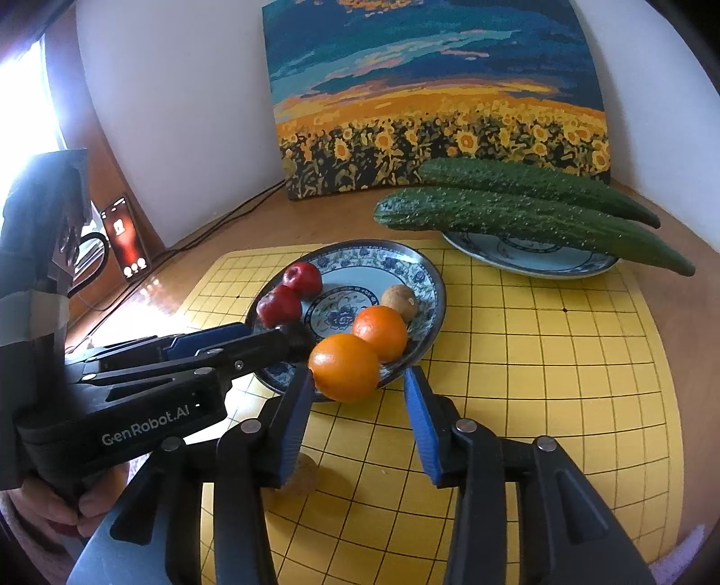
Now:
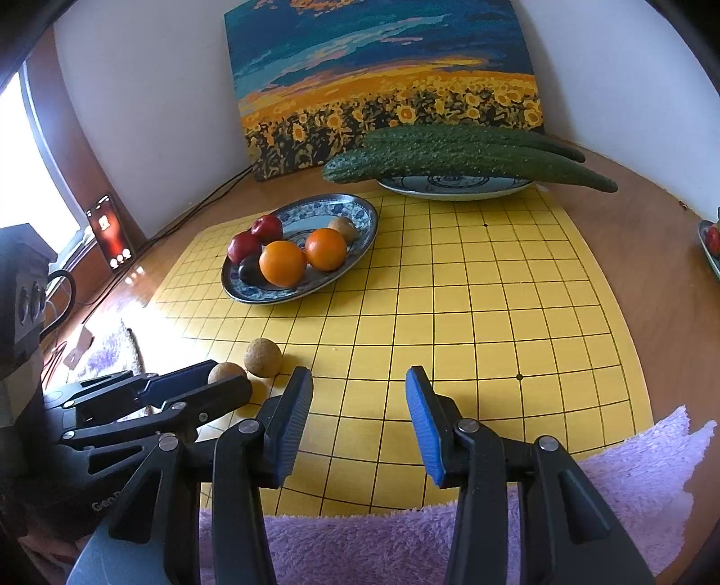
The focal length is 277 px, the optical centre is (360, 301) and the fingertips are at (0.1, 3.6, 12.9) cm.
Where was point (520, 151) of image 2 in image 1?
[614, 222]
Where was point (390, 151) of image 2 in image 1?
[464, 199]
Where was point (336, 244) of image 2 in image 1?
[394, 330]
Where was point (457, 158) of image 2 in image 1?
[546, 223]
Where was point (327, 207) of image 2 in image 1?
[376, 257]
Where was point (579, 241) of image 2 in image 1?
[654, 337]
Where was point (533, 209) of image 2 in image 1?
[612, 289]
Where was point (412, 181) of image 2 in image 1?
[483, 239]
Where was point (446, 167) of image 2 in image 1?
[531, 232]
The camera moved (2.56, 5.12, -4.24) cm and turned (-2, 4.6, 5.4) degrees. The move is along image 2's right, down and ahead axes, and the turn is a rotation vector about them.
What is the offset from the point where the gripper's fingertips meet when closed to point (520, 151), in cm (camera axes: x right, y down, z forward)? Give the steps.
In image 1: (614, 222)
Lens distortion: too large to triangulate
Estimated depth: about 17.8 cm
Right of the camera: about 13.4 cm
Down from the camera: about -12.6 cm
Offset = (right, down, depth) - fingertips = (13.4, -12.6, 17.8) - (0.1, 3.6, 12.9) = (13.3, -16.2, 4.9) cm
If I closed now, would that point be between the fingertips? no
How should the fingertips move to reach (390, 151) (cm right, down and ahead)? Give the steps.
In image 1: (464, 199)
Lens distortion: too large to triangulate
Estimated depth: about 22.3 cm
Right of the camera: about 2.7 cm
Down from the camera: about -13.6 cm
Offset = (right, down, depth) - fingertips = (2.7, -13.6, 22.3) - (0.1, 3.6, 12.9) = (2.6, -17.2, 9.4) cm
If I closed now, would that point be between the fingertips? no
